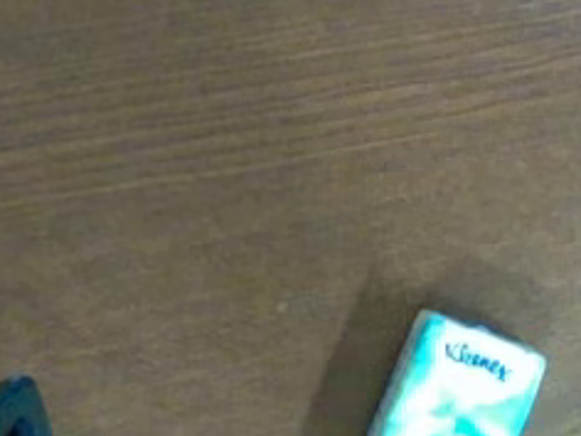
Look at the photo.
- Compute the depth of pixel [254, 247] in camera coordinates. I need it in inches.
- 13.5 in
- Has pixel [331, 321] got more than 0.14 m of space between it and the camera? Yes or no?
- yes
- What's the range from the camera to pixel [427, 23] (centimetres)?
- 34.4 cm
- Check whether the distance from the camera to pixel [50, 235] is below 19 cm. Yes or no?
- no
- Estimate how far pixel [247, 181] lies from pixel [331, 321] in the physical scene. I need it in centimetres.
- 6.8 cm
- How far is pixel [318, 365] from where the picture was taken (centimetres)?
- 34.0 cm
